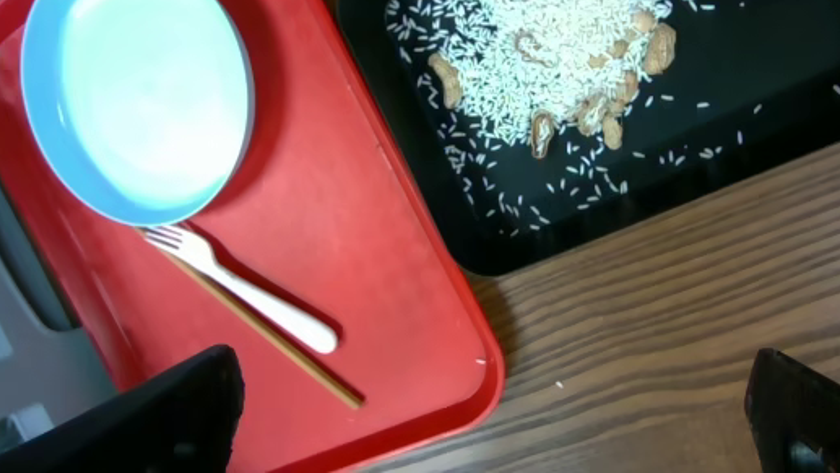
To grasp the chopstick at (236, 308), the jaws have to slide left.
The remaining forward travel before the fingers are even with the chopstick at (236, 308) is 0.23 m.
The white fork at (176, 239) lies roughly 0.36 m from the fingertips.
